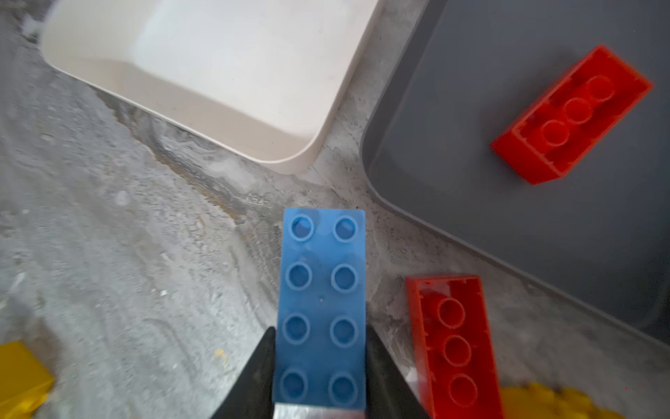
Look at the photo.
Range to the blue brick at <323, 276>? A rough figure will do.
84 mm
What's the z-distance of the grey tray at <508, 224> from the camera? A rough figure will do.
135 mm
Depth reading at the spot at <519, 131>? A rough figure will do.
126 mm
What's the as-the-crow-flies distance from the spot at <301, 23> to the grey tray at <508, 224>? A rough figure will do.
185 mm
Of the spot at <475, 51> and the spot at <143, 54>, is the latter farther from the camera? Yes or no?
yes
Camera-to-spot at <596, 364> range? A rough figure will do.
122 mm
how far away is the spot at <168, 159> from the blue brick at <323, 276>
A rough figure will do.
147 mm
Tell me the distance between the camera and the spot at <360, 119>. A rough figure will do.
156 mm
